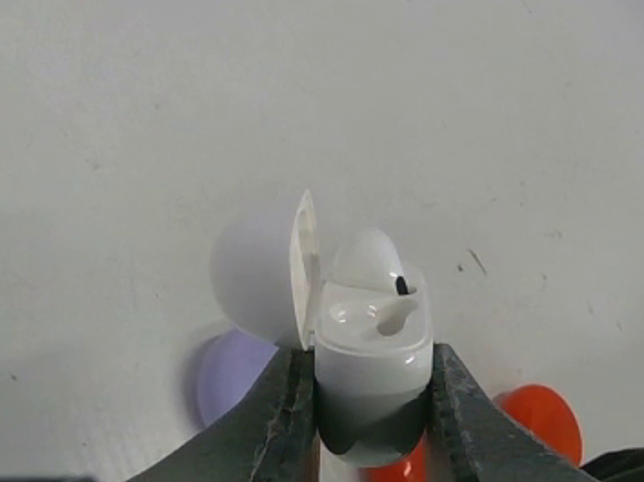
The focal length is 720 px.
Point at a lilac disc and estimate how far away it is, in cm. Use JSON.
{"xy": [235, 357], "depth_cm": 24.0}
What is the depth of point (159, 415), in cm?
23.3
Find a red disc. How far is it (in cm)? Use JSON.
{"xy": [533, 406], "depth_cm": 33.2}
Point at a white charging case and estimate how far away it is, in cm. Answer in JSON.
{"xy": [368, 330], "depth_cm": 12.2}
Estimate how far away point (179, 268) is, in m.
0.260
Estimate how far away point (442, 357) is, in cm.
13.1
